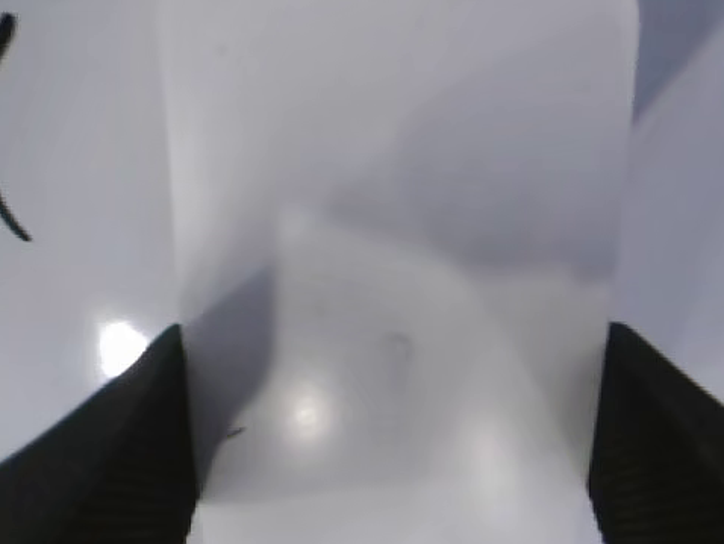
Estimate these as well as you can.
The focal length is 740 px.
The z-distance from the camera to the white block at column 397, row 258 is 10 centimeters.
Measured from the camera, the spot at pixel column 250, row 131 is 9 centimeters away.
The spot at pixel column 238, row 41 appears at a camera distance of 9 centimeters.
From the lens, the spot at pixel column 214, row 235 is about 10 centimeters away.
The depth of the spot at pixel column 179, row 405 is 10 centimeters.
The distance between the lens and the spot at pixel column 500, row 517 is 12 centimeters.
As the crow flies, the white block at column 397, row 258 to the spot at pixel column 179, row 405 is 4 centimeters.
